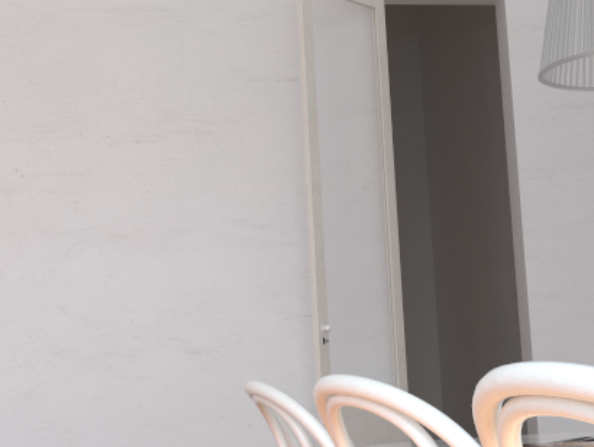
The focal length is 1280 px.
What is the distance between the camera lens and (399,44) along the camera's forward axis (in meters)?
6.70

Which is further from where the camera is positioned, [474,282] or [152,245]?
[474,282]

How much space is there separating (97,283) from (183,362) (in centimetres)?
37

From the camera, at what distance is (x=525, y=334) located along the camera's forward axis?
14.3ft

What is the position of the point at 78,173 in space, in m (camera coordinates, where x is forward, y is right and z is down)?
(4.11, -0.70, -0.16)

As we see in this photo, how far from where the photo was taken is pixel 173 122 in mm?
4191

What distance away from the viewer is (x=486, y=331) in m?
5.79

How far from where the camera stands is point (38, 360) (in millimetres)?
4020

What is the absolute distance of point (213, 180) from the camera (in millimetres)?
4188

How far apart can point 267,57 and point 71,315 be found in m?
1.06

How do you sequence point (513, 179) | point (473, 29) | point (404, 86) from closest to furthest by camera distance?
point (513, 179)
point (473, 29)
point (404, 86)

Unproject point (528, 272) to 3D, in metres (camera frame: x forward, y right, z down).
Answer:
(4.34, 0.78, 0.16)

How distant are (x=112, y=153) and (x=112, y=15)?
460mm

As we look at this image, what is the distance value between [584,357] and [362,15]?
137cm

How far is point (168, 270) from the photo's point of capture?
412cm

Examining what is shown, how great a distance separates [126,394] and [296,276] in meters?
0.66

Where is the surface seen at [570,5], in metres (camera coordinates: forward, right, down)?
(1.96, 0.42, -0.34)

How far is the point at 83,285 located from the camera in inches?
160

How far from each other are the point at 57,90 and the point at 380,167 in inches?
42.6

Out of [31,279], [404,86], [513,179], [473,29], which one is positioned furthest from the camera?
[404,86]

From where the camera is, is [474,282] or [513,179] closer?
[513,179]

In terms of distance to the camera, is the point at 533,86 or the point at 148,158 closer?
the point at 148,158

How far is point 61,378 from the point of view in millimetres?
4027
